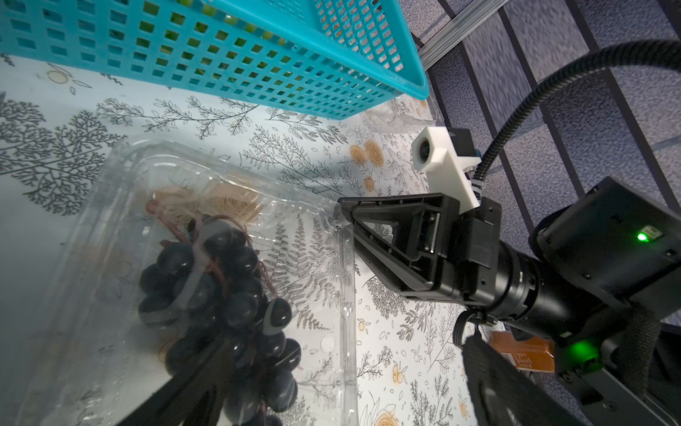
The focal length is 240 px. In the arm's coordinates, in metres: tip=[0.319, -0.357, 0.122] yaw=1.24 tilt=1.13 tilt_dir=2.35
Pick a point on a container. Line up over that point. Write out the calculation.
Container: at (103, 367)
Going straight down, the gripper lands at: (242, 346)
Gap right in the picture ~ -0.067 m
Gap up in the picture ~ -0.008 m
Picture right, in the arm's axes = (cos(yaw), sin(yaw)) = (cos(1.24), sin(1.24)) = (0.325, 0.946)
Picture up, in the arm's axes = (-sin(yaw), cos(yaw)) = (-0.946, 0.325)
Move = gap right * picture right + gap up * picture up = -0.067 * (0.325, 0.946) + (-0.008) * (-0.946, 0.325) = (-0.014, -0.066) m
Target = tip + move = (0.319, -0.357) + (-0.014, -0.066) = (0.305, -0.423) m
Distance to move = sqrt((-0.014)**2 + (-0.066)**2) = 0.067 m
Lined up already (within 0.02 m)? 0.067 >= 0.02, so no
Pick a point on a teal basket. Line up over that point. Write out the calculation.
Teal basket: at (259, 63)
Going straight down, the gripper lands at: (242, 346)
Gap right in the picture ~ -0.046 m, after correcting for the viewing angle (in raw pixels, the point is right of the landing spot)
Gap up in the picture ~ 0.162 m
Picture right, in the arm's axes = (cos(yaw), sin(yaw)) = (cos(1.24), sin(1.24)) = (0.325, 0.946)
Picture up, in the arm's axes = (-sin(yaw), cos(yaw)) = (-0.946, 0.325)
Move = gap right * picture right + gap up * picture up = -0.046 * (0.325, 0.946) + 0.162 * (-0.946, 0.325) = (-0.168, 0.009) m
Target = tip + move = (0.319, -0.357) + (-0.168, 0.009) = (0.151, -0.348) m
Distance to move = sqrt((-0.168)**2 + 0.009**2) = 0.168 m
Lined up already (within 0.02 m)? 0.168 >= 0.02, so no
